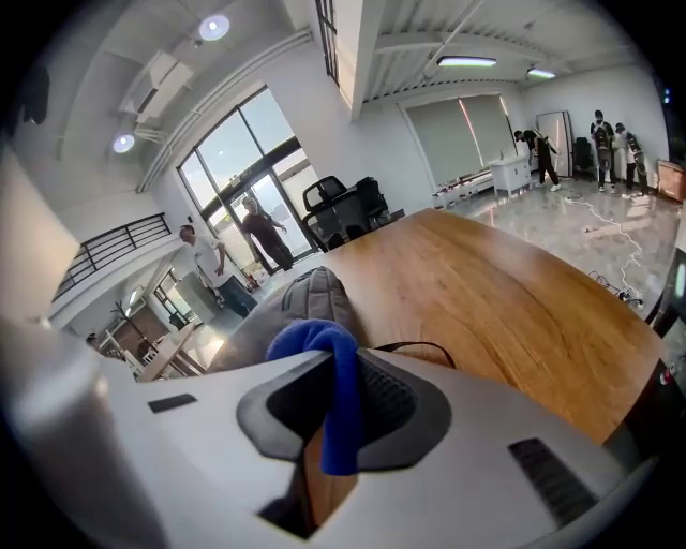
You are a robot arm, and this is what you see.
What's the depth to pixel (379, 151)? 295.2 centimetres
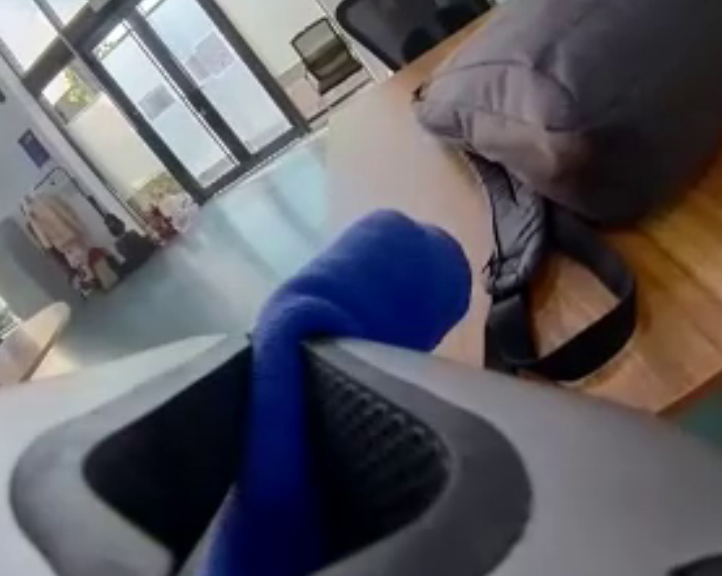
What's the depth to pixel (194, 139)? 408.3 centimetres
